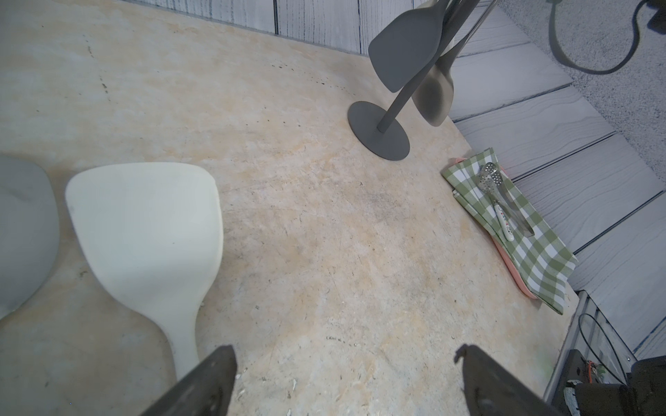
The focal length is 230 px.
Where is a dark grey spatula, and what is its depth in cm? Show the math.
Position in the image: (403, 48)
Endpoints: (394, 19), (431, 58)
Apparent size = sqrt((431 - 394)^2 + (58 - 19)^2) = 54 px
True size ≈ 7.1 cm
Distance from the camera = focal length * true size / apparent size = 230 * 7.1 / 54 = 30.2 cm
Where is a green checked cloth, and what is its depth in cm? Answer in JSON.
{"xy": [544, 260], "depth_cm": 50.4}
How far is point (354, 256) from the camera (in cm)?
28.8
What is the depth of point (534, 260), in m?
0.486
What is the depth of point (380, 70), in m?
0.331
